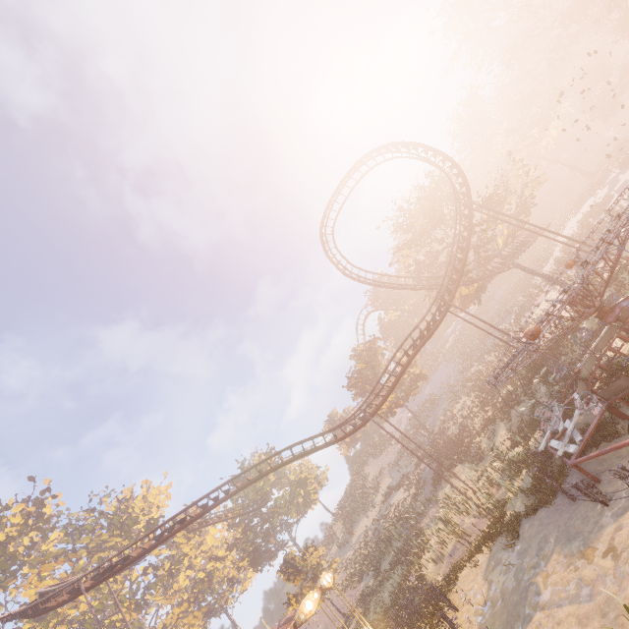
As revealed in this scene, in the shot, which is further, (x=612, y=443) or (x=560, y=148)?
(x=560, y=148)

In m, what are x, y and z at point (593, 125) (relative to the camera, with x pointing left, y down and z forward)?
(-58.53, -39.74, 66.06)

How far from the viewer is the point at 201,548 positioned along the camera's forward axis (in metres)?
48.0

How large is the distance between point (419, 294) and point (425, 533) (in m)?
58.3

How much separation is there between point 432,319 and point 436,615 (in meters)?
17.2

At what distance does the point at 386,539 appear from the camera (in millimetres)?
31719

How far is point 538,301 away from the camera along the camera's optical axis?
39.8m

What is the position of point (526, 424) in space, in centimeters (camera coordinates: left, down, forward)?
(-1610, 833, 2391)

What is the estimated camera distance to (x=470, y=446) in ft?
96.0

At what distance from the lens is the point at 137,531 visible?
4825cm

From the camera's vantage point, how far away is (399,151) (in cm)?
2602

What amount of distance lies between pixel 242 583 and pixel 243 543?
33.9 ft

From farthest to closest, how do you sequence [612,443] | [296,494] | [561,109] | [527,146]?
[561,109] > [527,146] > [296,494] > [612,443]

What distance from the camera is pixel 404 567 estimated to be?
25.1 metres

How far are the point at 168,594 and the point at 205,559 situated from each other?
8.28 meters

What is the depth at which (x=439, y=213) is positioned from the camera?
32719mm

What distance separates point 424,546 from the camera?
72.1 feet

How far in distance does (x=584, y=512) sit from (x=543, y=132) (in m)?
62.7

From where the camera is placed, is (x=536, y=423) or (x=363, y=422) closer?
(x=536, y=423)

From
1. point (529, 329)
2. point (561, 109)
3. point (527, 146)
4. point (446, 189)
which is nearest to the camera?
point (529, 329)

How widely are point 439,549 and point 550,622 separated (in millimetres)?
14759

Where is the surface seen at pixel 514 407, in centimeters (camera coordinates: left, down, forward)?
(-1609, 747, 2530)

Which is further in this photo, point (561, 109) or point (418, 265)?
point (561, 109)
